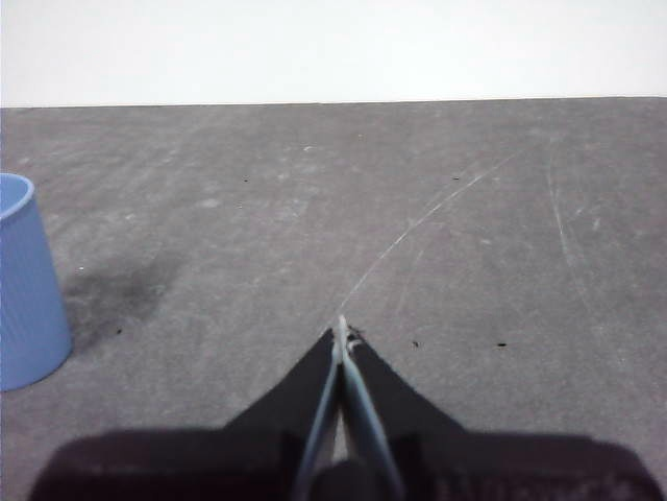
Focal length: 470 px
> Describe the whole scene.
A dark grey, scratched surface with a few small dark specks stretches back to a plain white background. A blue cup stands at the left, partly cut off by the edge of the photo. The dark gripper with its pale, pointed fingers is at the bottom.
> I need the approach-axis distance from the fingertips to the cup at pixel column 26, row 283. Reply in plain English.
Approximately 0.11 meters.
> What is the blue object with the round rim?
A blue cup
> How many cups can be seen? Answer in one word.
One
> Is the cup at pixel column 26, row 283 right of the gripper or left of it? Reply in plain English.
Should be left.
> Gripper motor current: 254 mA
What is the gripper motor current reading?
The gripper motor current is 254 mA.
